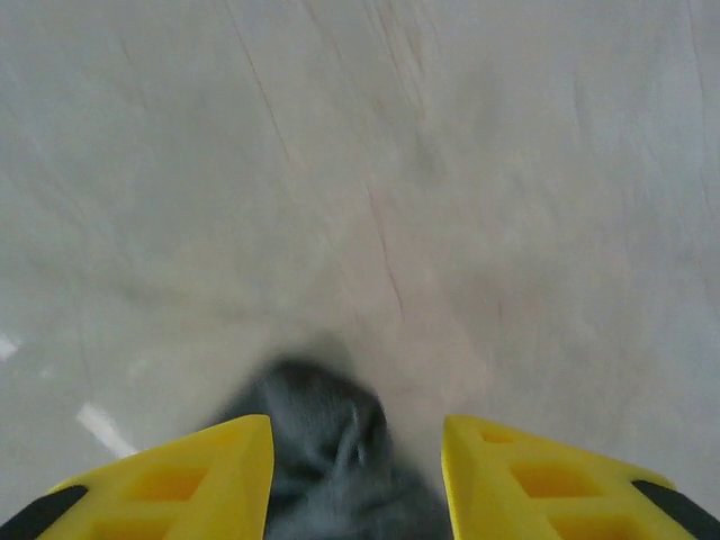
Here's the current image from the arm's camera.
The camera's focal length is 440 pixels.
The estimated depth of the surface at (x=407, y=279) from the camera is 14.5 cm.
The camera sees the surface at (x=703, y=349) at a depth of 20.3 cm.
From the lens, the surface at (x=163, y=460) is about 7.0 cm away.
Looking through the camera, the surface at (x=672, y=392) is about 20.5 cm away.
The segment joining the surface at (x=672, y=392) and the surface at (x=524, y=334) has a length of 9.8 cm.
